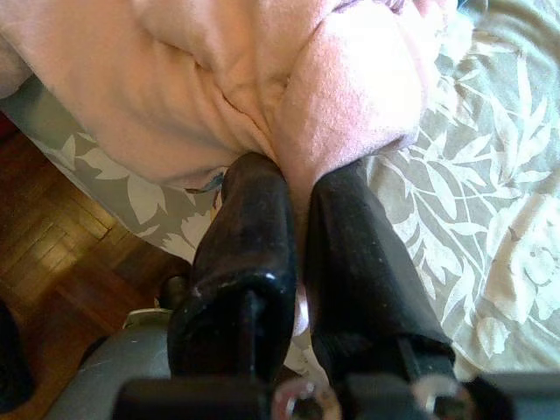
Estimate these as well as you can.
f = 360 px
sensor-to-surface at (495, 267) distance: 19.4 centimetres
the surface at (98, 62) depth value: 10.8 centimetres
closer to camera (the surface at (313, 199) vs the surface at (115, 86)): the surface at (313, 199)
